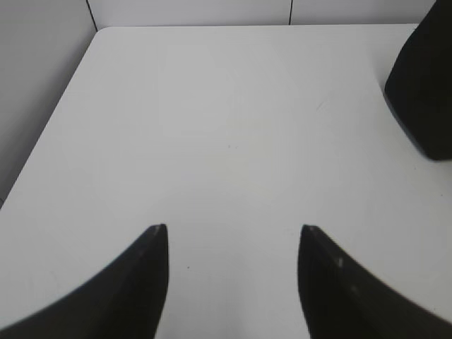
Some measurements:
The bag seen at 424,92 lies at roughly 0.429 metres from the camera.
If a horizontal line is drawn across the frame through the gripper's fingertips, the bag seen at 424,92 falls above it.
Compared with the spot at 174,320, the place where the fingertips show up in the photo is higher.
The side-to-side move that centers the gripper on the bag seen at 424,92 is 0.236 metres to the right.
